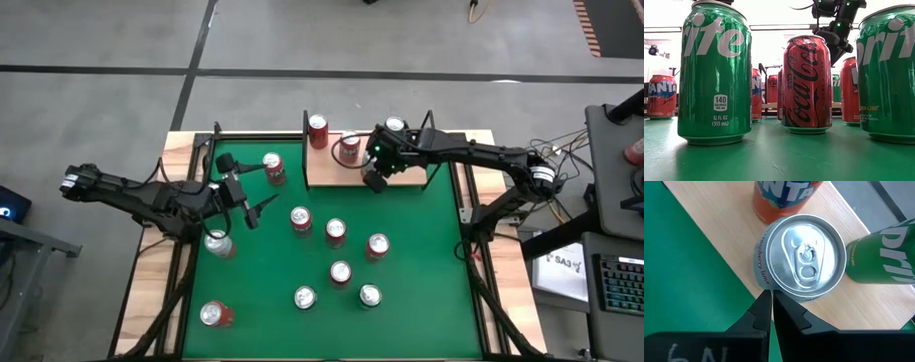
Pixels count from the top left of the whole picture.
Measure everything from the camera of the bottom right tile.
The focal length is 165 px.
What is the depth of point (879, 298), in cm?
24.1
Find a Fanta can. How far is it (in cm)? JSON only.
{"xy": [788, 195], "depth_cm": 14.8}
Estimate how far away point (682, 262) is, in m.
0.258
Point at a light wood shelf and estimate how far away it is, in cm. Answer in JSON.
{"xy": [725, 241], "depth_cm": 22.3}
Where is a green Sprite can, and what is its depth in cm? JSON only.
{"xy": [883, 256], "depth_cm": 16.3}
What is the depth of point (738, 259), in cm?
22.3
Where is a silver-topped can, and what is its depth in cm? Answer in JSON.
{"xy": [803, 259], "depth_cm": 11.5}
